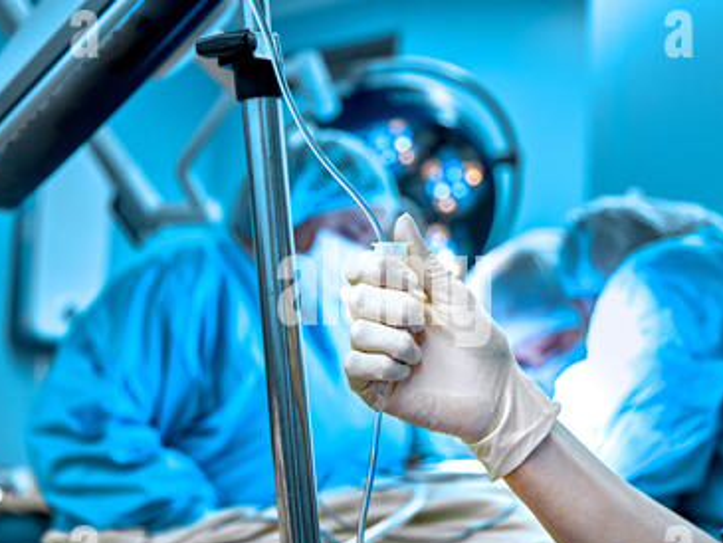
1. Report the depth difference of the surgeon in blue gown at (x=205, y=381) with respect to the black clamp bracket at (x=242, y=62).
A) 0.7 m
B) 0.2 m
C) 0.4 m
A
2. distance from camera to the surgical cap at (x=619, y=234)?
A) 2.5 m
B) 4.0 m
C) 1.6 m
C
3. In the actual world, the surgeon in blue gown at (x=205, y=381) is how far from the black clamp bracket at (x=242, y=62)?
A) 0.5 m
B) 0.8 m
B
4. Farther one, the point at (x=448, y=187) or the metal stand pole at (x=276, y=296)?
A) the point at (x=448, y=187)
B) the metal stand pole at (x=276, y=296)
A
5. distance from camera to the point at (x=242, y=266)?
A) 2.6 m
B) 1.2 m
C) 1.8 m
C
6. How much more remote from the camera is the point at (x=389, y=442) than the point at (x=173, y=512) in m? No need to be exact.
0.2 m
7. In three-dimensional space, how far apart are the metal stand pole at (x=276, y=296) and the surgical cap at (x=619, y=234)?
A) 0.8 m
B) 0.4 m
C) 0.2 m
A
